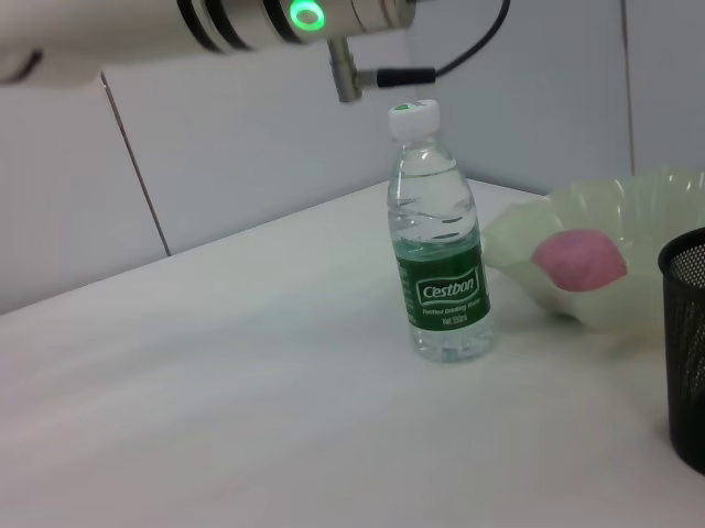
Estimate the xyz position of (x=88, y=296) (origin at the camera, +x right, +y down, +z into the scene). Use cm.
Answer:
(-30.7, 3.5, 76.1)

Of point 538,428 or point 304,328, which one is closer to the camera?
point 538,428

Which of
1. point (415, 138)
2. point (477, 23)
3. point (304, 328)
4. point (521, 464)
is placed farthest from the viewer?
point (477, 23)

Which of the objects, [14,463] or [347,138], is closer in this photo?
[14,463]

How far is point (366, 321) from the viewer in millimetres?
560

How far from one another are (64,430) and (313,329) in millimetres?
204

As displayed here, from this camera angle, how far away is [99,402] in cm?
52.9

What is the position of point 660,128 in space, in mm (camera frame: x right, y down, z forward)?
(257, -118, 576)

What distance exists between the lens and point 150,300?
28.02 inches

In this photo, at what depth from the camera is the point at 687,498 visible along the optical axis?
0.319 metres

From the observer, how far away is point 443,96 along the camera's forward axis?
0.883m

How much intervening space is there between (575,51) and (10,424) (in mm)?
587

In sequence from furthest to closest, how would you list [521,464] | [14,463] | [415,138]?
[14,463] > [415,138] > [521,464]

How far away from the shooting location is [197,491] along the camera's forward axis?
0.402m

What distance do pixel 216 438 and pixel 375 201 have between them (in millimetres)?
485

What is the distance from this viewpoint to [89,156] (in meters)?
0.784

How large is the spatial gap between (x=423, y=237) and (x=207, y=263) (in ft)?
1.362

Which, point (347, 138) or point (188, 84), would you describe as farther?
point (347, 138)

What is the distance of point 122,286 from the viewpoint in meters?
0.771

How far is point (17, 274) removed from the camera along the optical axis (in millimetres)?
783

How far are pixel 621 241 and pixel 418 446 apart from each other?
284 mm

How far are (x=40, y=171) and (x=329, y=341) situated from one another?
1.442ft

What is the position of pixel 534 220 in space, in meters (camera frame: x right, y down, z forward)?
(0.149, -0.039, 0.571)
